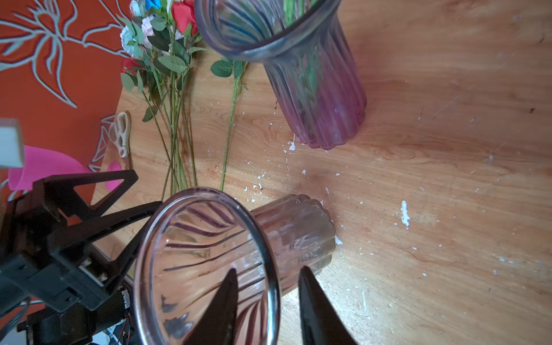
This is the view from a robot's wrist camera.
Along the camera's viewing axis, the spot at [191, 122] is 17.1 in out.
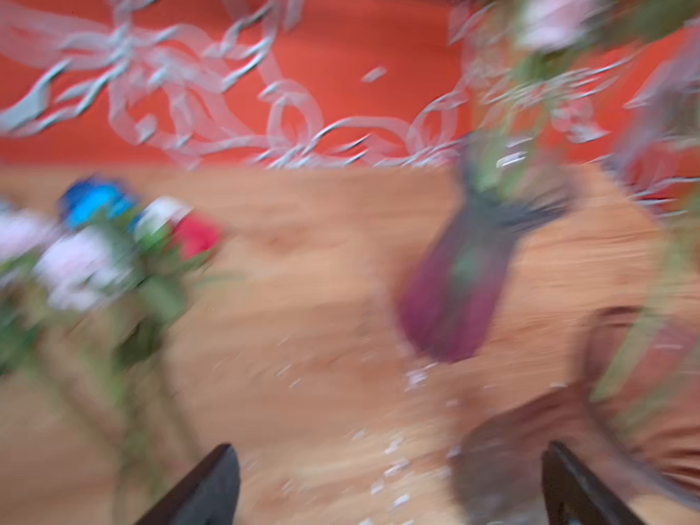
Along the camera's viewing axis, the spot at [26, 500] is 11.6 in out.
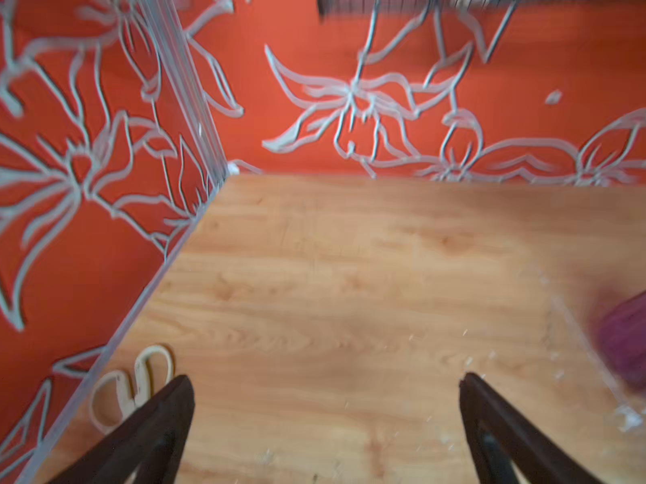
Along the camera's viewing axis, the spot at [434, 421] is 10.6 in out.
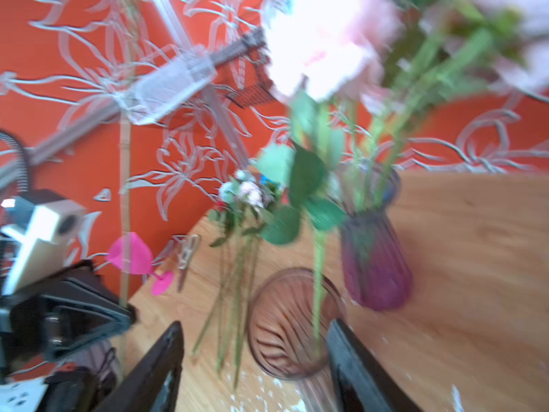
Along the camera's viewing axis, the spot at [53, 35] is 19.6 in out.
